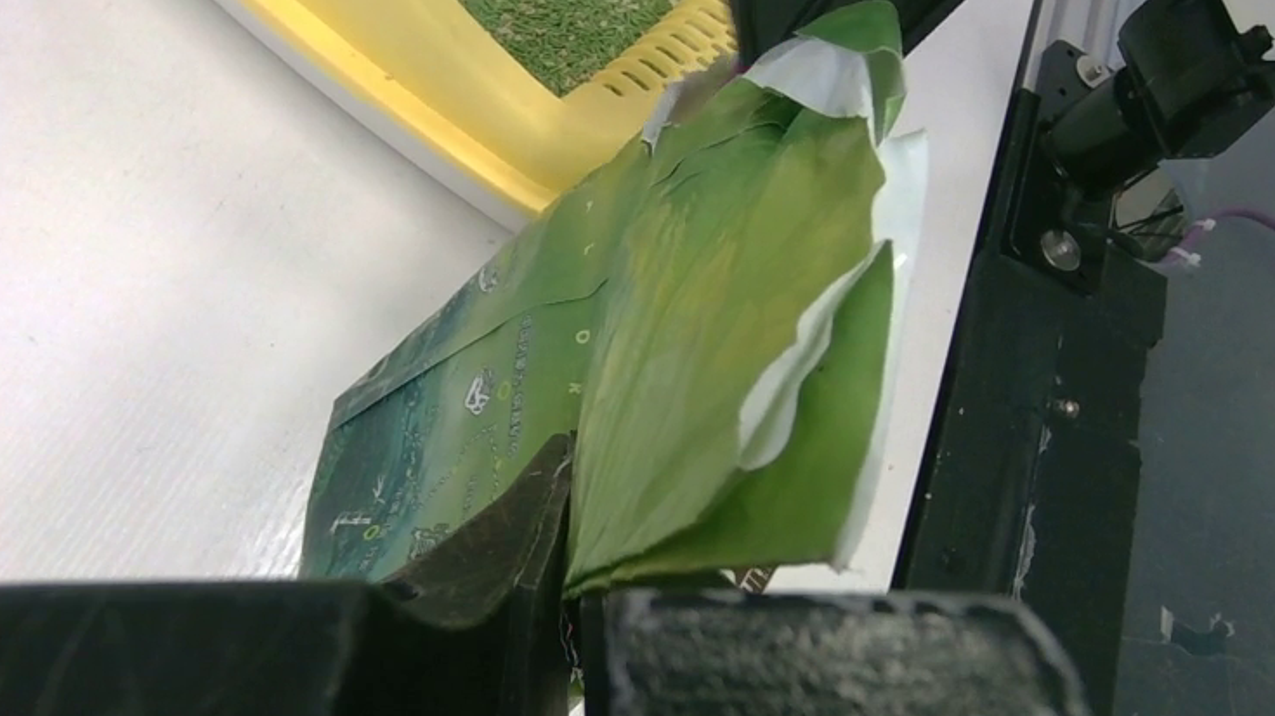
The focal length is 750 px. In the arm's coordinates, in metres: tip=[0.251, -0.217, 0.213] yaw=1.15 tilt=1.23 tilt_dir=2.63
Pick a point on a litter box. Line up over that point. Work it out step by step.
Litter box: at (344, 2)
Spot straight below the gripper: (588, 448)
Gap right in the image ≈ -0.078 m
Gap up in the image ≈ 0.195 m
Image right, in the arm's axes = (cos(yaw), sin(yaw)) = (cos(1.15), sin(1.15)) = (0.408, 0.913)
Image up, in the arm's axes = (-sin(yaw), cos(yaw)) = (-0.913, 0.408)
Move = gap right × image right + gap up × image up = -0.078 × (0.408, 0.913) + 0.195 × (-0.913, 0.408) = (-0.210, 0.008) m
Target = tip + move = (0.251, -0.217) + (-0.210, 0.008) = (0.041, -0.209) m
Distance to move = √((-0.210)² + 0.008²) = 0.210 m
Already lined up (within 0.02 m)? 0.210 ≥ 0.02, so no
